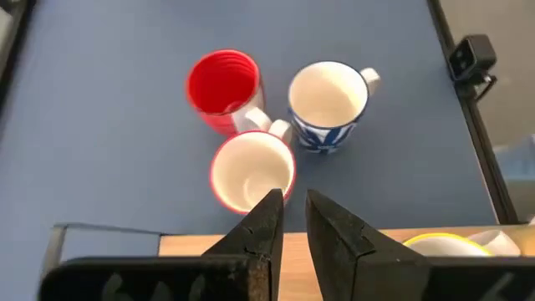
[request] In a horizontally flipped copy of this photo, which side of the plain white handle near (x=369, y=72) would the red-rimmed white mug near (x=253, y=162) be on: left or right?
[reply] right
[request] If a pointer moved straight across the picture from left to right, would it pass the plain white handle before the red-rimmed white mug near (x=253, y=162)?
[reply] no
